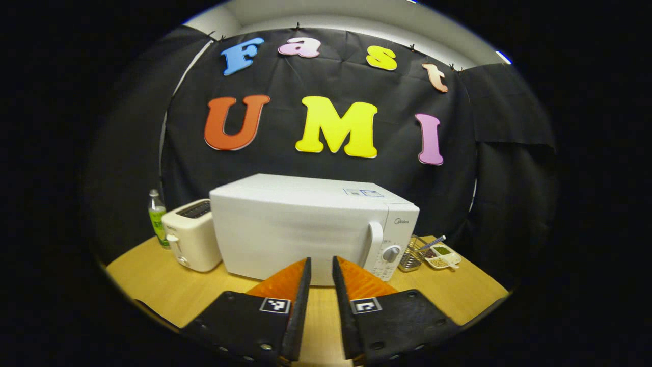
The z-distance from the camera to the surface at (x=255, y=225) is 250 millimeters.
The surface at (x=425, y=144) has a depth from the camera of 622 millimeters.
The segment joining the surface at (x=317, y=109) and the surface at (x=441, y=250) has a length of 784 millimeters.
The distance from the surface at (x=425, y=144) to the surface at (x=255, y=225) is 746 millimeters.
From where the picture was taken, the surface at (x=441, y=250) is about 443 millimeters away.
In this photo, of the surface at (x=360, y=75) and the surface at (x=442, y=262), the more distant one is the surface at (x=360, y=75).
How much farther the surface at (x=317, y=109) is than the surface at (x=345, y=195) from the camera: 272 millimeters.
The distance of the surface at (x=360, y=75) from the surface at (x=442, y=262) is about 906 millimeters.
